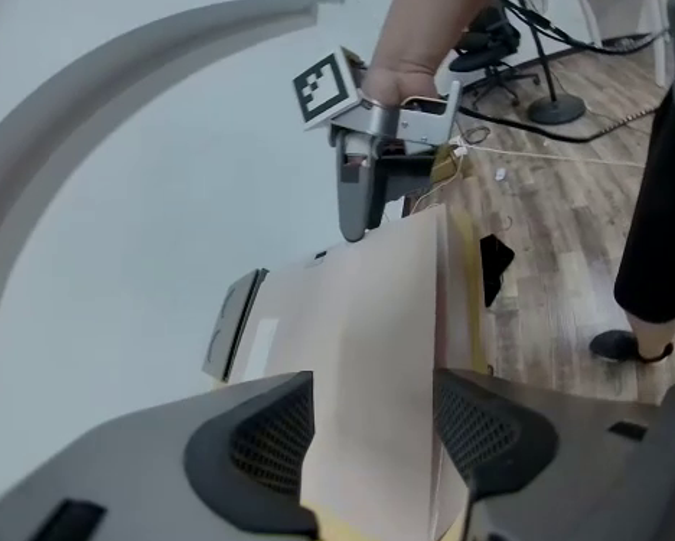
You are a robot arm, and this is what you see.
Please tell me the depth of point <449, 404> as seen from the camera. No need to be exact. Approximately 8 cm.
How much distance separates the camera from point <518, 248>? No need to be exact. 77 cm from the camera.
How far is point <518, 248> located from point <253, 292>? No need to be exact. About 104 cm apart.
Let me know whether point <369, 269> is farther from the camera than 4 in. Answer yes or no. yes
